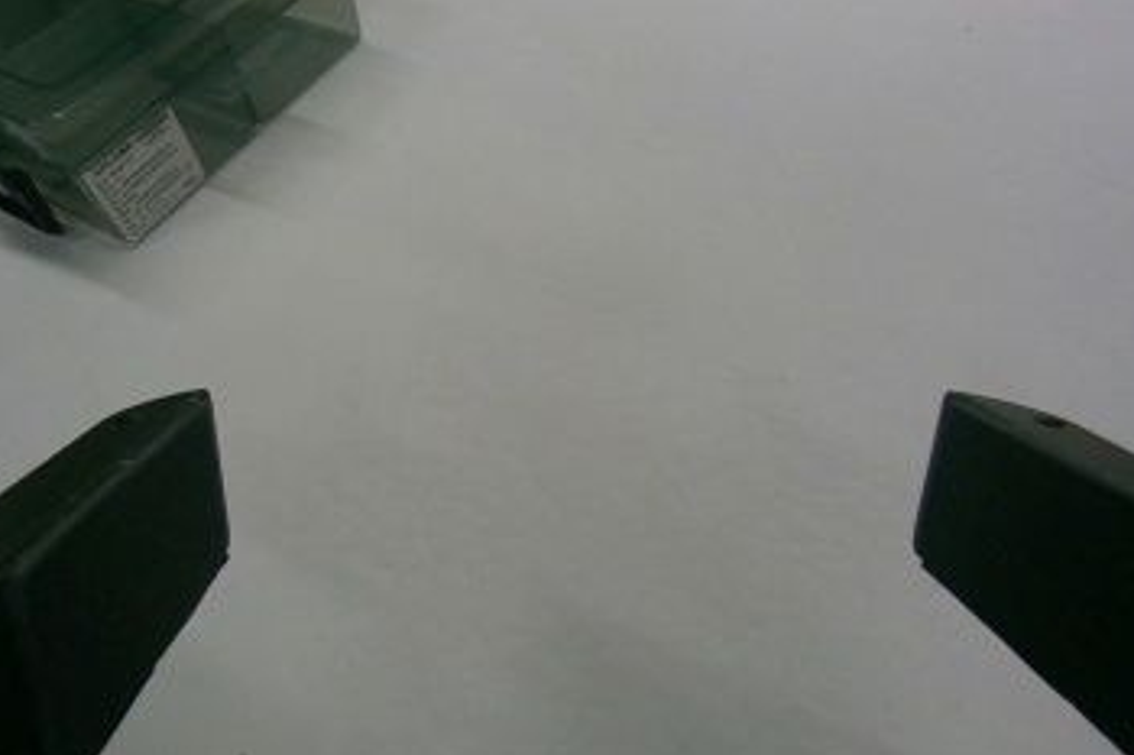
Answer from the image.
<question>0.4 inches of clearance, enough for the label near 147,176?</question>
<answer>No.</answer>
<question>Along whichever side is longest, how long is the label near 147,176 (inches)?</question>
<answer>About 1.3 inches.</answer>
<question>depth of the label near 147,176
Measure in inches.</question>
<answer>About 8.5 inches.</answer>
